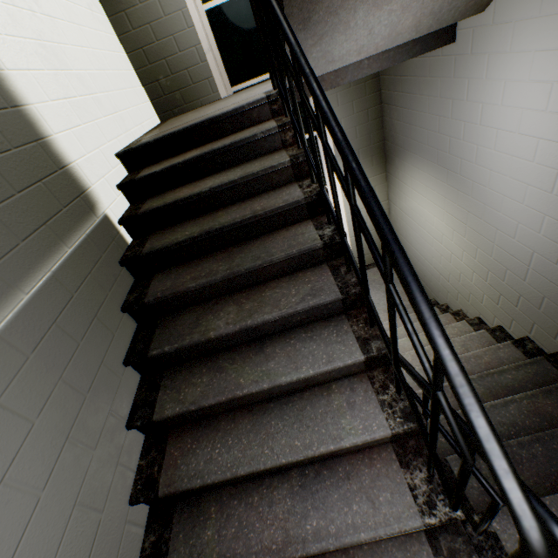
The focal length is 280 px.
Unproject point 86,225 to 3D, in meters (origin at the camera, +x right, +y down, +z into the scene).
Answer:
(-1.20, -0.33, 1.74)

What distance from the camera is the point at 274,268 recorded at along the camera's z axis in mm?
1788

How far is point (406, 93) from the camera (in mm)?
3289

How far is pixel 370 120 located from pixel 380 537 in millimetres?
4583

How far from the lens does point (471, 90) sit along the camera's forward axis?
2.35 metres

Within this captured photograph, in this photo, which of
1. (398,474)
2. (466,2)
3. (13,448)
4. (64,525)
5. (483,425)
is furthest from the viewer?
(466,2)

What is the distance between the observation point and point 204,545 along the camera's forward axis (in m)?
1.32

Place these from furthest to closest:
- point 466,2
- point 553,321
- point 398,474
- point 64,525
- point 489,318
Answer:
point 489,318
point 553,321
point 466,2
point 398,474
point 64,525

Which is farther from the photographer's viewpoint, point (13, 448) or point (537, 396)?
point (537, 396)

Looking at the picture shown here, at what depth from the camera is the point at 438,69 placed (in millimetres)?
2650

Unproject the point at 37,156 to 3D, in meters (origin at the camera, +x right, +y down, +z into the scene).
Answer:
(-1.33, -0.68, 1.54)

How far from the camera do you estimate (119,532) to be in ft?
4.26

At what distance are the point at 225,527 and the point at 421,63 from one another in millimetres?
4103

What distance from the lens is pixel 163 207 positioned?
2035 mm

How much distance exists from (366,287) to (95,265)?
159 cm

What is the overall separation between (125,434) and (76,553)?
479 mm

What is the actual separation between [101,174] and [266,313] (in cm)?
164

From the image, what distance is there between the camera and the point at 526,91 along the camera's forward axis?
1896 mm

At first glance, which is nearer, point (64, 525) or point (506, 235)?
point (64, 525)

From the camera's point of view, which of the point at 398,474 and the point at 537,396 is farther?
the point at 537,396

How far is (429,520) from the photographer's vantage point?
1154 mm

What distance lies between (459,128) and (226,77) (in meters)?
2.92

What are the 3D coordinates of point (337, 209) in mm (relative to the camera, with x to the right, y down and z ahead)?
(298, -351, 1413)
